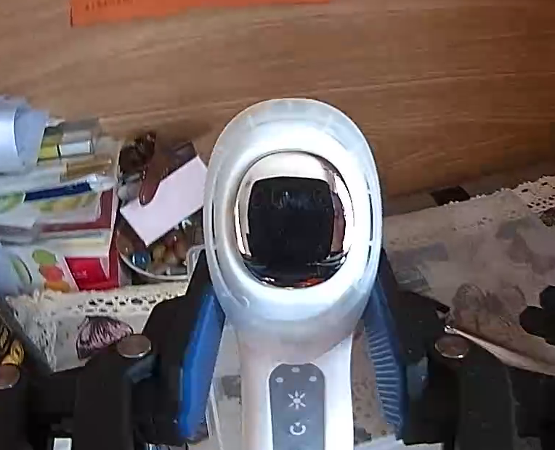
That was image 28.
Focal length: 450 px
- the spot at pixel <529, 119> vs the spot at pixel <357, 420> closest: spot at pixel <357, 420>
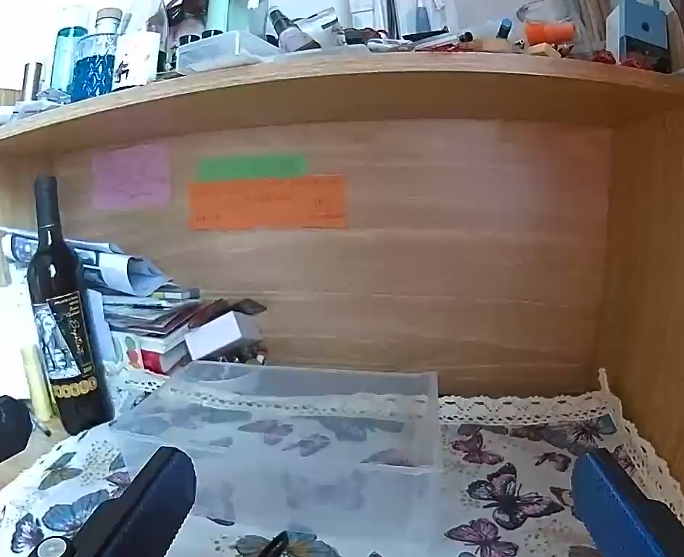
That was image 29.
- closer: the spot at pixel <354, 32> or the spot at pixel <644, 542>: spot at pixel <644, 542>
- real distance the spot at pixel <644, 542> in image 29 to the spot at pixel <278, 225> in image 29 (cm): 52.6
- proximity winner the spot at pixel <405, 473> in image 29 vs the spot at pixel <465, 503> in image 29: spot at pixel <405, 473> in image 29
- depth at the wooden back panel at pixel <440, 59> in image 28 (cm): 38.6
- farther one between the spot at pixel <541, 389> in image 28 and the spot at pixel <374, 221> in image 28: spot at pixel <374, 221> in image 28
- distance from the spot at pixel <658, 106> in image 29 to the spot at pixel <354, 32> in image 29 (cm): 26.1
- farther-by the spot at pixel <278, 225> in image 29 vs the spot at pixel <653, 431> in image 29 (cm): 23.6
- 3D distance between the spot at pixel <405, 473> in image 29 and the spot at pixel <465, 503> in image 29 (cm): 9.9
